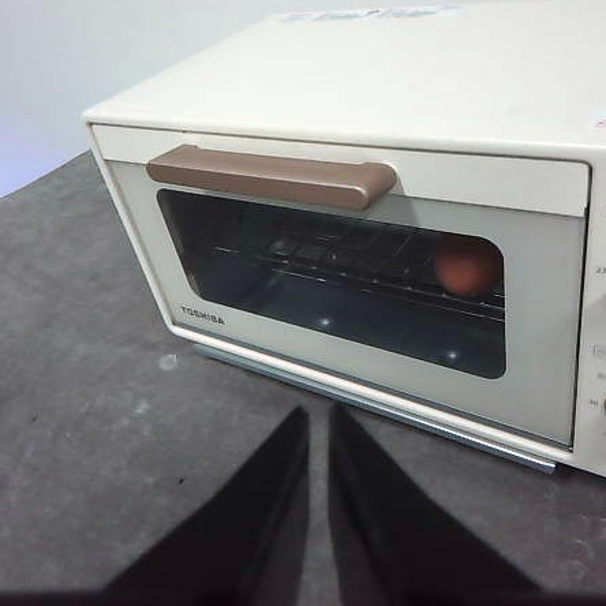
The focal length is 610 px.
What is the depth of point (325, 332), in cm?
37.5
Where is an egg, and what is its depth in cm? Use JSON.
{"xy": [470, 264], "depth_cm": 28.5}
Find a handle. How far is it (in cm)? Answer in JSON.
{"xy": [291, 179], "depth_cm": 27.4}
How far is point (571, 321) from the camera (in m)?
0.270
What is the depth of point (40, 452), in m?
0.426
